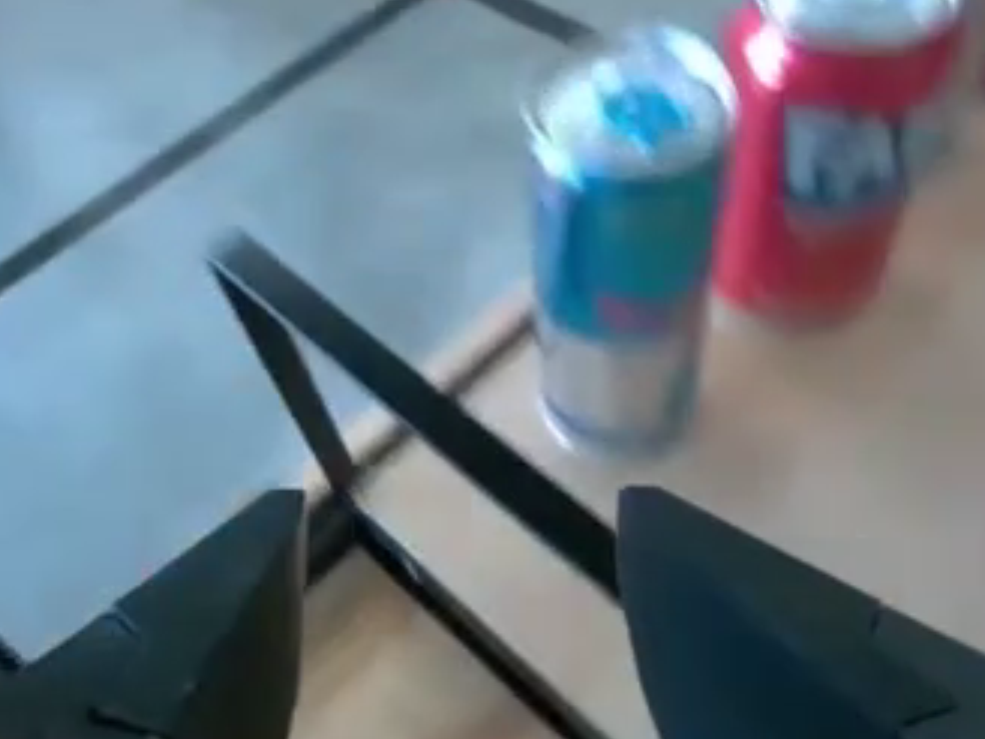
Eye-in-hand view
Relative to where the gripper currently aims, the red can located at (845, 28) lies 11.4 cm to the right and 5.2 cm up.
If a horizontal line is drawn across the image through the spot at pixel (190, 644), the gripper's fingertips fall above it.
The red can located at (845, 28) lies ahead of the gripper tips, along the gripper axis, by 17.9 cm.
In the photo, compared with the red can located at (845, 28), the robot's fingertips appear lower.
